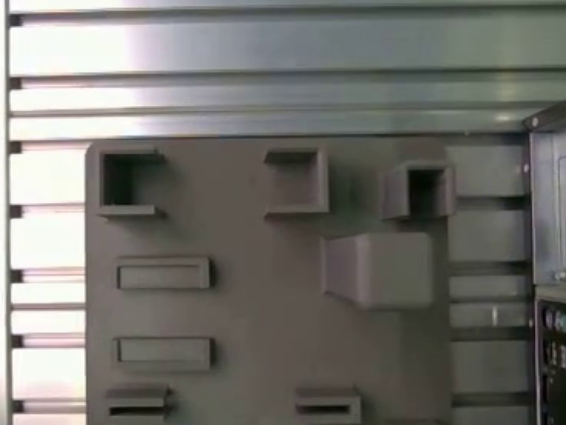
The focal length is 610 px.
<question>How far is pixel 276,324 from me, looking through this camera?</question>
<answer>~36 cm</answer>
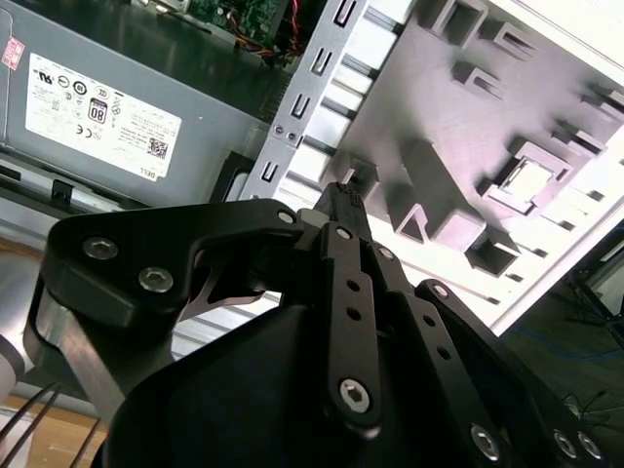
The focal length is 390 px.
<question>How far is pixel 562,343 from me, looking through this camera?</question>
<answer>~167 cm</answer>
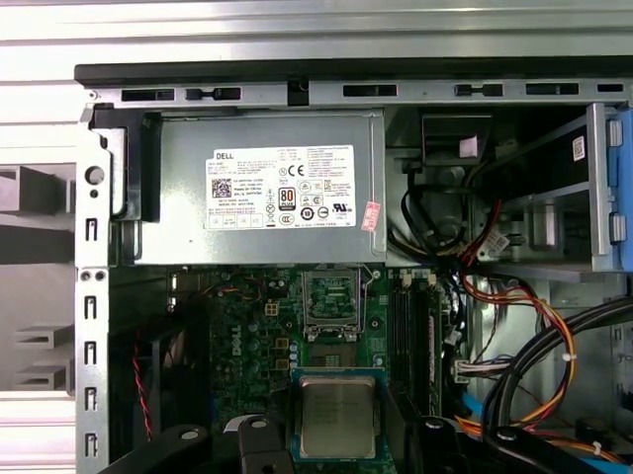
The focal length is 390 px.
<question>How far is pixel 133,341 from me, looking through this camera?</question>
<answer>~21 cm</answer>
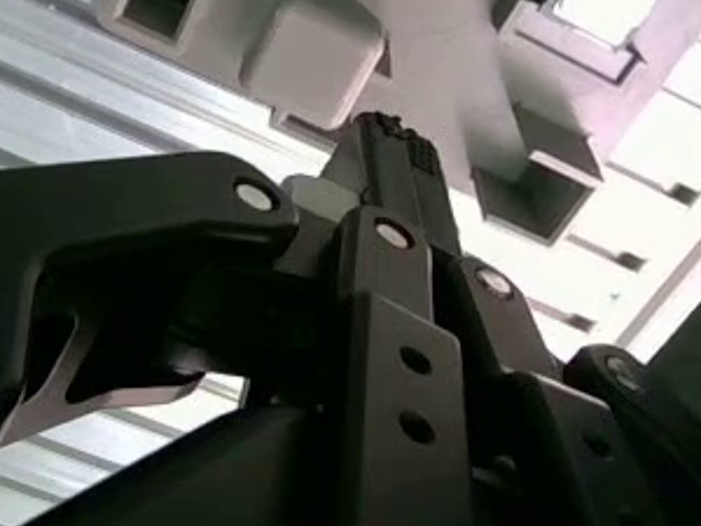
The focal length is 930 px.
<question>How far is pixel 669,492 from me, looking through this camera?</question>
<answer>~11 cm</answer>
